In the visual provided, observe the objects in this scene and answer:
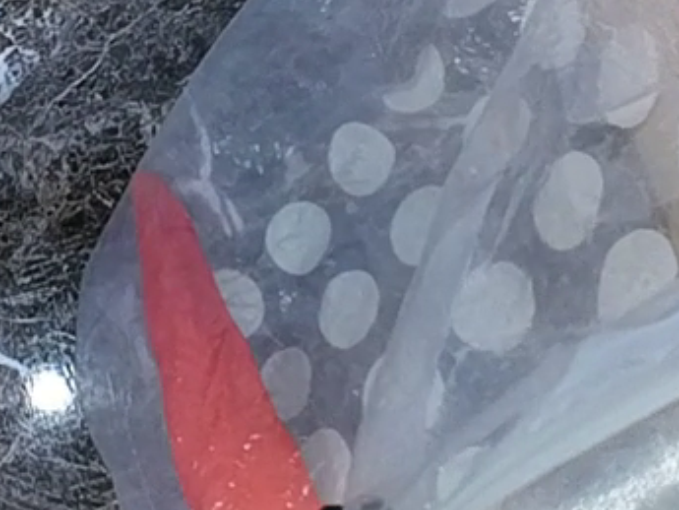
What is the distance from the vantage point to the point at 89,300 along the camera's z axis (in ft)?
0.90

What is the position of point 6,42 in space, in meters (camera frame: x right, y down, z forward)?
(-0.163, -0.100, 0.290)

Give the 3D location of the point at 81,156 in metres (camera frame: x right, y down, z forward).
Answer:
(-0.116, -0.042, 0.285)

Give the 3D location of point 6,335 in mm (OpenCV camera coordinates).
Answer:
(-147, 39, 275)

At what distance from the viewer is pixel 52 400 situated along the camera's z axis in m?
0.27

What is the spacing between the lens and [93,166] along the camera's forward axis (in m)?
0.28

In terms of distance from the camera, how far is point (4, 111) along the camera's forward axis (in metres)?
0.29

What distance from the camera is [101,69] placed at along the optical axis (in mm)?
290

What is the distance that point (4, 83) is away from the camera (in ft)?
0.94

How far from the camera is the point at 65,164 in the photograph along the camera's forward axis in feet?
0.93

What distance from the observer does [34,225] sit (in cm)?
28.1

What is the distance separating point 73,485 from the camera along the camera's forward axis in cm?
27.0
